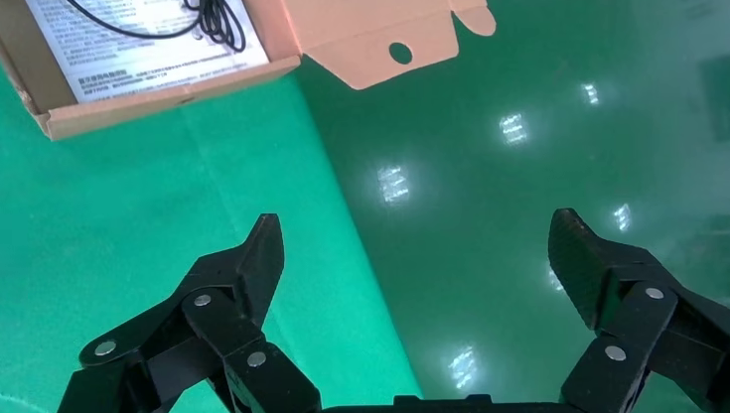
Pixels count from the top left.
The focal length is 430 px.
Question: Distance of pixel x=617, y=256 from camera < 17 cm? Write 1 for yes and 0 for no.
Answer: 1

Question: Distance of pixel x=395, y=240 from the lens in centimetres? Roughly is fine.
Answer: 44 cm.

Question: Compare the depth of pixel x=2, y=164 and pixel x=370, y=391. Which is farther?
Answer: Pixel x=370, y=391.

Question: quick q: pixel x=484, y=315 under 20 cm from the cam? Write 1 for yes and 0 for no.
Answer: 0

